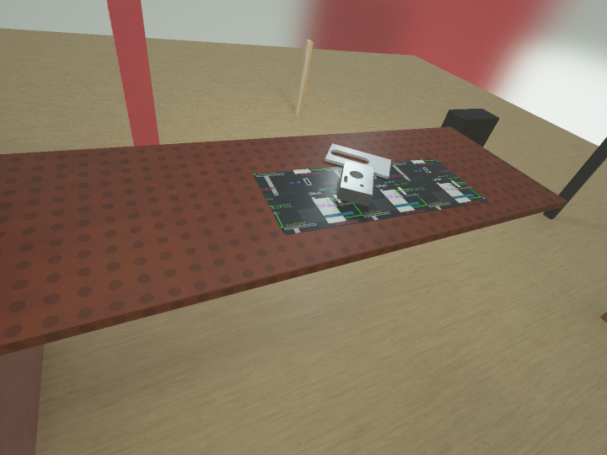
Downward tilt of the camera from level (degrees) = 40
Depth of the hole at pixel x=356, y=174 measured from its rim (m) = 0.02
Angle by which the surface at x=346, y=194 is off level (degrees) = 90
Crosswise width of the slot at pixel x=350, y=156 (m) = 0.04
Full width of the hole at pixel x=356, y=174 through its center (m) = 0.04
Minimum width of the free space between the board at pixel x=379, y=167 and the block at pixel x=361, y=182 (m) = 0.03
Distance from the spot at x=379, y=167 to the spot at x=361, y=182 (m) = 0.18
